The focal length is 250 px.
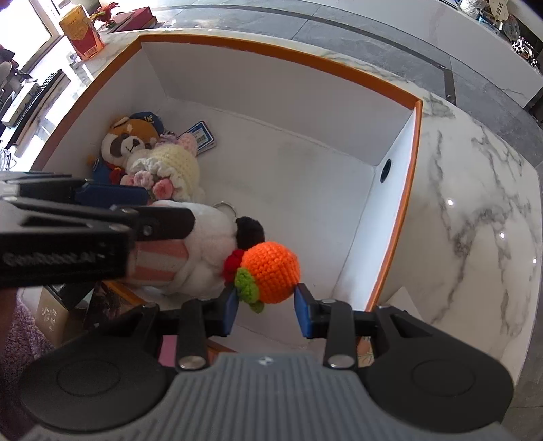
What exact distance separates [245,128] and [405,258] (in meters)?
0.230

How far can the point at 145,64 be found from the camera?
230 mm

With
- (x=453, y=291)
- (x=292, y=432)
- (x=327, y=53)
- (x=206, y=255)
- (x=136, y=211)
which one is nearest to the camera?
(x=292, y=432)

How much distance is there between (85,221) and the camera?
0.250 ft

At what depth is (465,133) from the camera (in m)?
0.282

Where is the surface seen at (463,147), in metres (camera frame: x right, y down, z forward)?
(0.284, -0.119, 0.275)

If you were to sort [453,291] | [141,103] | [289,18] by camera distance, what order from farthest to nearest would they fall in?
[289,18], [141,103], [453,291]

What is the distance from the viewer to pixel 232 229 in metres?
0.175

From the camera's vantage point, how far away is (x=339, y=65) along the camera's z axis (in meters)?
0.164

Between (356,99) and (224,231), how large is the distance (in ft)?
0.504

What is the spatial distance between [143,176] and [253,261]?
0.121 meters

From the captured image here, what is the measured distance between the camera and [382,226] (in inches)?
6.10

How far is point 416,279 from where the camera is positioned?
232 mm

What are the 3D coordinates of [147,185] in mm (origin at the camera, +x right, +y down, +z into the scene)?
(-97, -35, 186)

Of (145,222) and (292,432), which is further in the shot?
(145,222)

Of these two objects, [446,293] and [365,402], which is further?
[446,293]

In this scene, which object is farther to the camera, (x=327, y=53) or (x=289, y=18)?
(x=289, y=18)

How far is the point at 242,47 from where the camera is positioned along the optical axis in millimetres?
181

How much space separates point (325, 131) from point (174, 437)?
0.882 feet

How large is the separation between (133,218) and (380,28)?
4.961ft

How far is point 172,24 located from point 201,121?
4.483ft

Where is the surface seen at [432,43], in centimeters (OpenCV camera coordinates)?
(92.4, -103.9, 90.7)

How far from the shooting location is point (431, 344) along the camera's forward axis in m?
0.056
